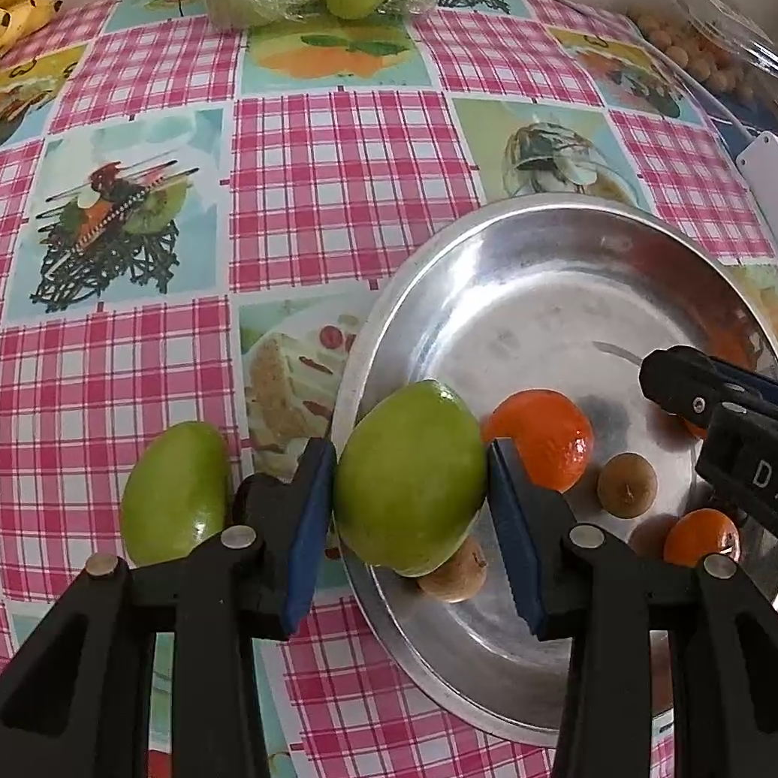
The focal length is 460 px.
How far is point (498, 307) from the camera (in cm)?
19.7
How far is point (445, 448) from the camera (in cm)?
10.6
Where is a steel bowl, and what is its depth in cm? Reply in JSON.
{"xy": [552, 289], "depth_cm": 20.6}
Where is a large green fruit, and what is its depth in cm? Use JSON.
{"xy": [410, 482], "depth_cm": 10.0}
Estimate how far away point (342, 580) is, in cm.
14.7
